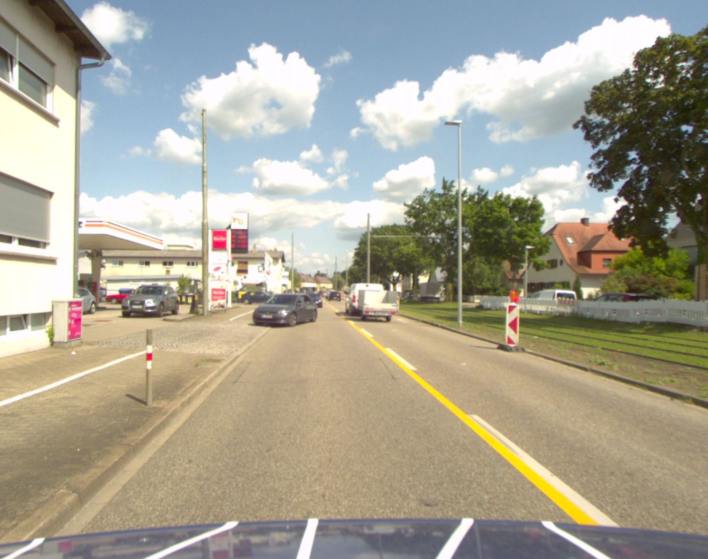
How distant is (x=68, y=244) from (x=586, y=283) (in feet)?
175

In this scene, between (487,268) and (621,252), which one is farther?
(487,268)

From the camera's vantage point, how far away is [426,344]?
13.4m

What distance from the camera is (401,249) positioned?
6840 cm

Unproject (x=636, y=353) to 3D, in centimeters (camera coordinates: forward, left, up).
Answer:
(1296, -746, -199)

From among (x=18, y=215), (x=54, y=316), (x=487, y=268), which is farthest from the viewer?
(x=487, y=268)

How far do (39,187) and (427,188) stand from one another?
4654 centimetres

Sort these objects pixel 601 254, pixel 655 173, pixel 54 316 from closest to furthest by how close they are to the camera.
pixel 54 316, pixel 655 173, pixel 601 254

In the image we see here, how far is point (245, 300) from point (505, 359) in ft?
121

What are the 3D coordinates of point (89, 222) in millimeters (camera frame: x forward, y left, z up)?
(22353, 13674, 2903)

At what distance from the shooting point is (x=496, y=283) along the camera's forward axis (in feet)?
228

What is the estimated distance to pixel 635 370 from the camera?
10.1m

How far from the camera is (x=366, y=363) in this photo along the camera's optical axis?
384 inches

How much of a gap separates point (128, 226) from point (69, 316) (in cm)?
1653

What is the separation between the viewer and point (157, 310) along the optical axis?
2132 centimetres

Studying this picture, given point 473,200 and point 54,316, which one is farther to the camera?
point 473,200

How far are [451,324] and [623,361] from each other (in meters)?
10.0

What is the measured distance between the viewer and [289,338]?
15.2 metres

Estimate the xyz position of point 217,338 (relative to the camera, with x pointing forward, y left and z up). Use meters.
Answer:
(14.73, 4.59, -1.96)

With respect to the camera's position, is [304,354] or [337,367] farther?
[304,354]

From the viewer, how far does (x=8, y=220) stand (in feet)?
27.7

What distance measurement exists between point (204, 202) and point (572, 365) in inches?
758

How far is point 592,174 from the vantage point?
78.8 ft
